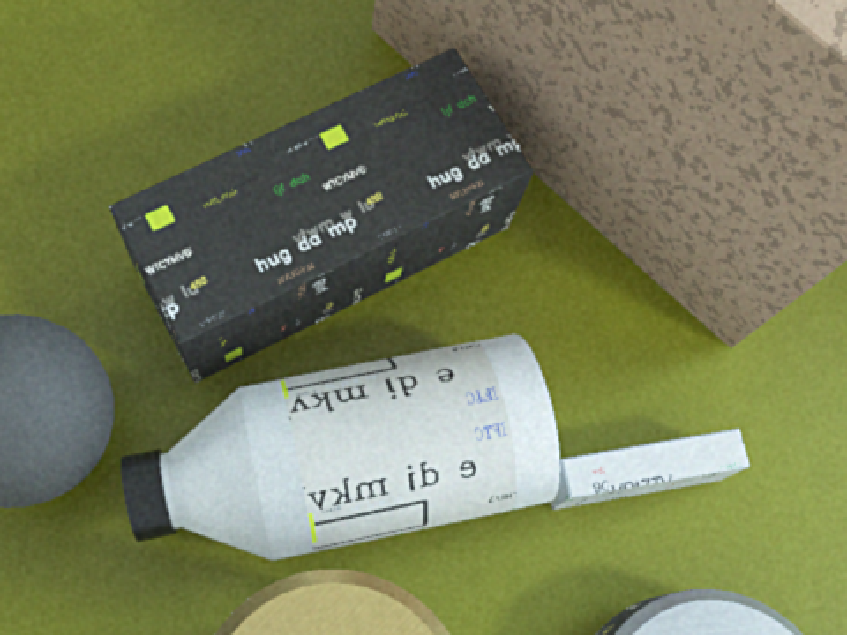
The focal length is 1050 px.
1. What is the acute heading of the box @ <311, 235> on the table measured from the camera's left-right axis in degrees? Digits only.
30
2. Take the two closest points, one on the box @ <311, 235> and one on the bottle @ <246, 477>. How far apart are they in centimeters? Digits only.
1.8
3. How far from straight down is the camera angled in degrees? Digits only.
20
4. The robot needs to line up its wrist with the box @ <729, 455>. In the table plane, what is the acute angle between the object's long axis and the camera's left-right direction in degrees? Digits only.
11
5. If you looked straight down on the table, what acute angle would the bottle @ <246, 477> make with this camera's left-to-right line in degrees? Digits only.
13
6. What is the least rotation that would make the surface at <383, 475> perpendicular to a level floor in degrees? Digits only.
62
